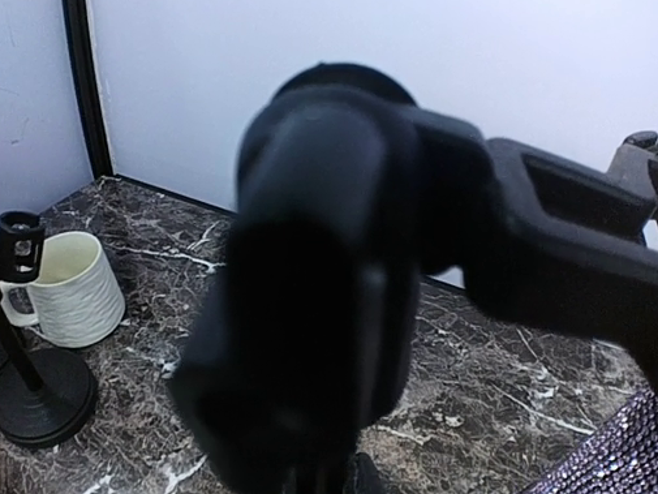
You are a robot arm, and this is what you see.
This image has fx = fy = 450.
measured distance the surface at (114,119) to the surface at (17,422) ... 539 millimetres
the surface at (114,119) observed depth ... 682 millimetres
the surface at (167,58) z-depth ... 564 millimetres
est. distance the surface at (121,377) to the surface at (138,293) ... 121 millimetres
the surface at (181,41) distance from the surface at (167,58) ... 40 millimetres
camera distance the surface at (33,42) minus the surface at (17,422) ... 234 millimetres
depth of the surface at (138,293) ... 480 millimetres
